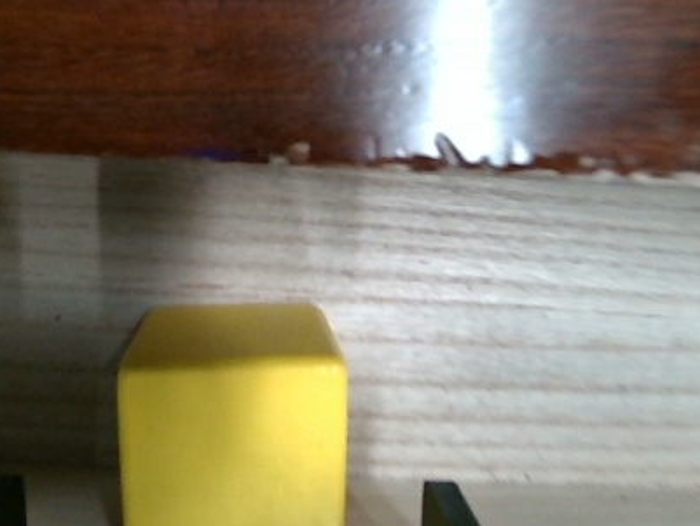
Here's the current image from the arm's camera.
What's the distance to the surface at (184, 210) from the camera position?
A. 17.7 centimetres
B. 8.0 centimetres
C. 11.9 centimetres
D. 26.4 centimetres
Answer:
A. 17.7 centimetres
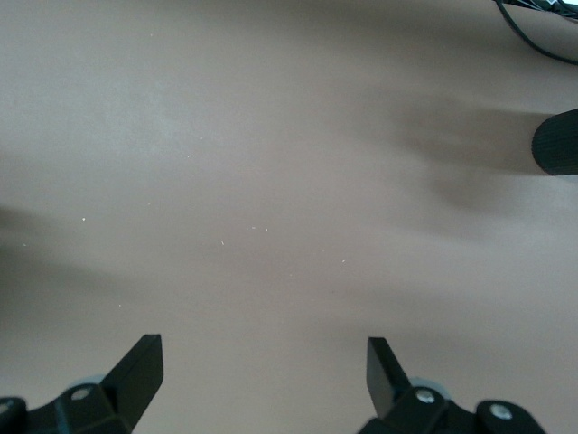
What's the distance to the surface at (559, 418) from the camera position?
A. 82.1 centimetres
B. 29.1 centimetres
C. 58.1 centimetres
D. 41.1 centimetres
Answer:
C. 58.1 centimetres
